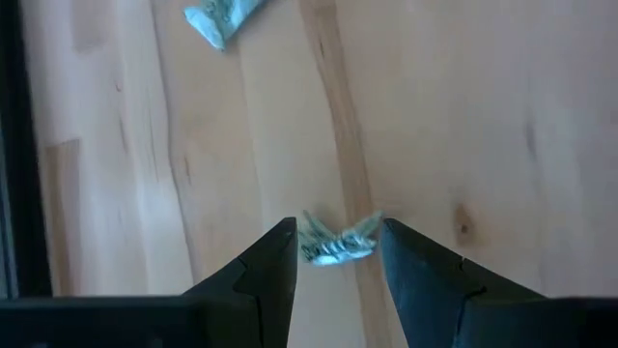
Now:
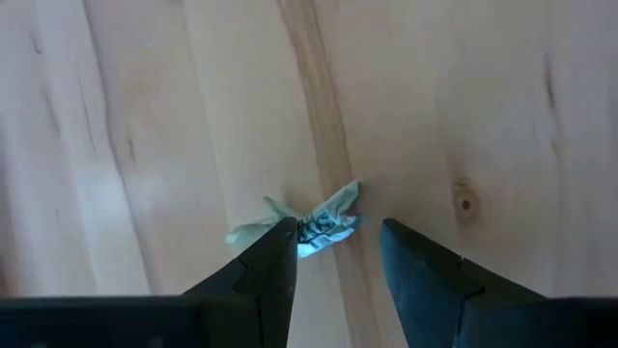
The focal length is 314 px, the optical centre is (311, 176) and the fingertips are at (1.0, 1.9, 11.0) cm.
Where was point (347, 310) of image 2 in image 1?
[362, 317]
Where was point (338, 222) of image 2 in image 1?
[360, 243]
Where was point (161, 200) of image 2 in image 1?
[210, 210]
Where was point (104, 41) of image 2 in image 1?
[173, 83]
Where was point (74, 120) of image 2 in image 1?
[141, 142]
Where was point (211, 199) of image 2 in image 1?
[252, 212]
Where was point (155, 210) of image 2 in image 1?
[204, 218]
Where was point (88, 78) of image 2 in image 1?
[156, 111]
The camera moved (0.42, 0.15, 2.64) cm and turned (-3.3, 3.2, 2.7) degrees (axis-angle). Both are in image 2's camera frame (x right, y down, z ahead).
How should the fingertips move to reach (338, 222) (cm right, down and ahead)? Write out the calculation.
Same point in image 1: (360, 243)
Lens distortion: small
With the camera's turn undone = (360, 243) rotated by (3.3, -3.2, -2.7) degrees = (344, 222)
Shift in x = 344 - 338 = 6 px, too small to triangulate
Depth ≈ 10.8 cm
Right of the camera = (x - centre x) · depth / focal length = (338 - 311) · 10.8 / 314 = 0.9 cm
Down from the camera = (y - centre y) · depth / focal length = (222 - 176) · 10.8 / 314 = 1.6 cm
From the fingertips = (right, down, depth) - fingertips = (0.9, 1.6, 10.8) - (1.0, 1.9, 11.0) = (-0.1, -0.3, -0.2) cm
If I closed now, would that point be between the fingertips? yes
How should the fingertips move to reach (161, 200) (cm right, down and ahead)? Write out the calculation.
Same point in image 1: (210, 210)
Lens distortion: small
With the camera's turn undone = (210, 210) rotated by (3.3, -3.2, -2.7) degrees = (192, 197)
Shift in x = 192 - 161 = 31 px
Pixels from centre = 192 - 311 = -119 px
Depth = (focal length · move right - pixels from centre · move ahead) / shift = (314 · 0.42 - (-119) · 2.64) / 31 = (131.88 - (-314.16)) / 31 = 446.04 / 31 = 14.4 cm
Right of the camera = (x - centre x) · depth / focal length = (161 - 311) · 14.4 / 314 = -6.9 cm
Down from the camera = (y - centre y) · depth / focal length = (200 - 176) · 14.4 / 314 = 1.1 cm
From the fingertips = (right, down, depth) - fingertips = (-6.9, 1.1, 14.4) - (1.0, 1.9, 11.0) = (-7.9, -0.8, 3.4) cm
If I closed now, would that point be between the fingertips? no
